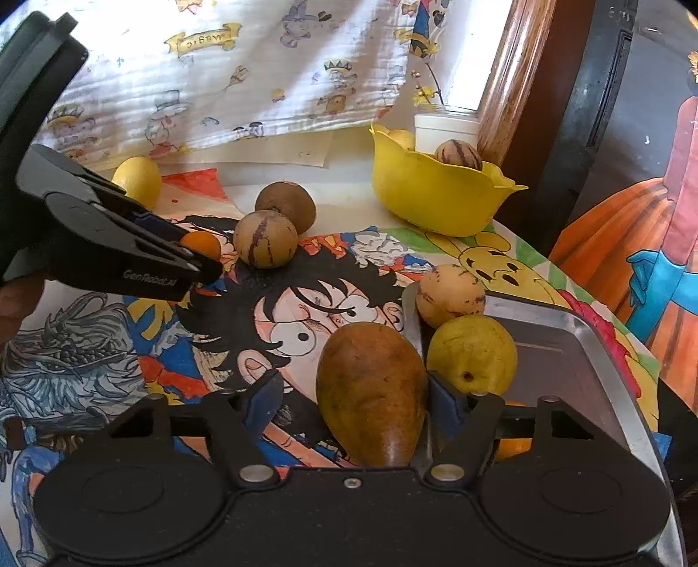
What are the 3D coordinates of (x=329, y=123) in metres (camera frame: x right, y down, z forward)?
(-0.030, -0.225, 0.368)

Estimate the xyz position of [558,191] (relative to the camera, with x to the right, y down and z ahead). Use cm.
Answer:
(44.3, -23.7, 57.3)

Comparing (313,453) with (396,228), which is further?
(396,228)

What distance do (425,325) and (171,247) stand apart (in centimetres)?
17.4

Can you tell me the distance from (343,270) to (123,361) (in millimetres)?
186

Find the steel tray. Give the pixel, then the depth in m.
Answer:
(567, 349), 0.248 m

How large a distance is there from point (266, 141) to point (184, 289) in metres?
0.291

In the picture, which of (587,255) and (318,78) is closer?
(318,78)

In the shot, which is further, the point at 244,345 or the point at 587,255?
the point at 587,255

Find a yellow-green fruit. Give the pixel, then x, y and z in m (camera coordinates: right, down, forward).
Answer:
(471, 353), at (0.061, 0.027, 0.157)

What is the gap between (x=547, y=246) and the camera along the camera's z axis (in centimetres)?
62.9

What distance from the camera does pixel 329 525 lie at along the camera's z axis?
0.043m

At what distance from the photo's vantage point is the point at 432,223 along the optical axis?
0.375m

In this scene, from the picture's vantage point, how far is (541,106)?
42.9 cm

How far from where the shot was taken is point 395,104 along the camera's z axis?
0.405m

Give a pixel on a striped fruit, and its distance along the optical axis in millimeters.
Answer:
(449, 294), 213 millimeters

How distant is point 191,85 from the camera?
0.227 metres

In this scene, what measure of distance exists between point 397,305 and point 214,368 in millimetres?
148

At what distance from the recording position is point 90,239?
0.271 ft

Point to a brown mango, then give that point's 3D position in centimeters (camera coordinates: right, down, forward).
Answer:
(371, 397), at (0.7, 3.5, 11.6)

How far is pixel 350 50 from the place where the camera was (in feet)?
1.004
